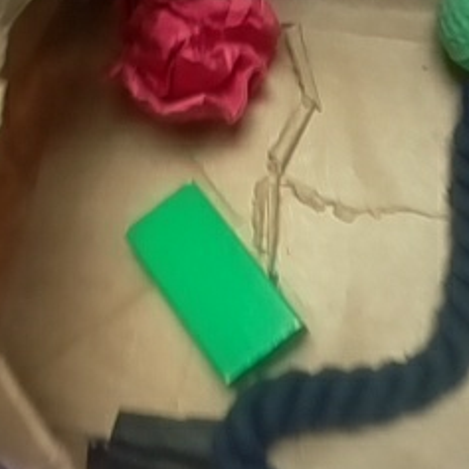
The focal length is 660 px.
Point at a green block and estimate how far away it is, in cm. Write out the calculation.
Pixel: (214, 281)
Opposite edges: (158, 204), (268, 359)
Apparent size = √((268 - 158)² + (359 - 204)²) = 190 px
Physical size ≈ 6.0 cm
Depth = focal length × physical size / apparent size = 660 × 6.0 / 190 = 20.8 cm
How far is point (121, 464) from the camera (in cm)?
20.7
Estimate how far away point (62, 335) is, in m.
0.22
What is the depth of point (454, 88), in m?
0.22
